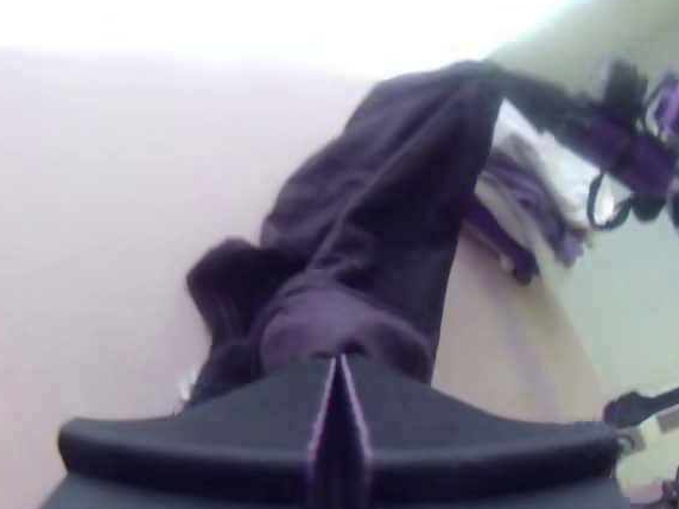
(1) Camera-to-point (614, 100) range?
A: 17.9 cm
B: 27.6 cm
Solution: B
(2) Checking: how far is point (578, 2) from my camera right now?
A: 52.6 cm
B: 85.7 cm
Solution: B
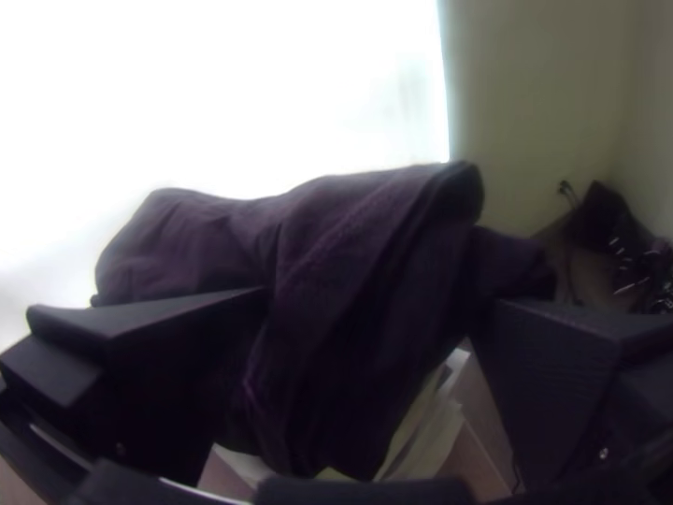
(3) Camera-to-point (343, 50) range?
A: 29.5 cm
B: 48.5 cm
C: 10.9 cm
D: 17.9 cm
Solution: B
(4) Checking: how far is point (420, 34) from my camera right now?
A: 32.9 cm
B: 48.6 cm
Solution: B
